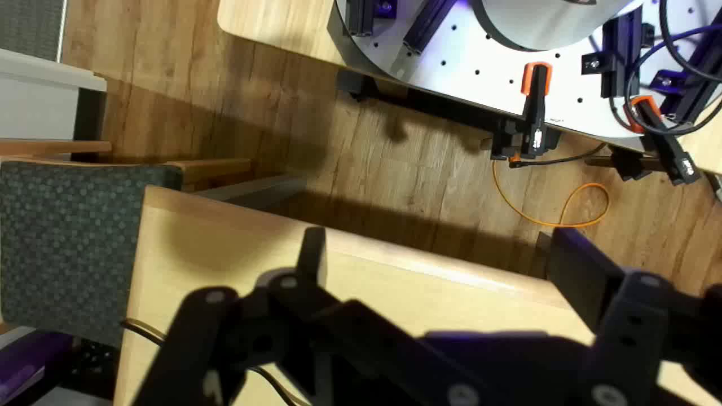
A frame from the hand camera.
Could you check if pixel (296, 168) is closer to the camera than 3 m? Yes
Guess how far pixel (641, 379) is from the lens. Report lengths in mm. 73 mm
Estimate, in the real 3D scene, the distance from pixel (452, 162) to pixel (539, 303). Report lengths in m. 0.726 m
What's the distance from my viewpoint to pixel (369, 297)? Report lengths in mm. 578 mm
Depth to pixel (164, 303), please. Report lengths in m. 0.595 m
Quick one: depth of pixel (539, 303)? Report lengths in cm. 56.0 cm
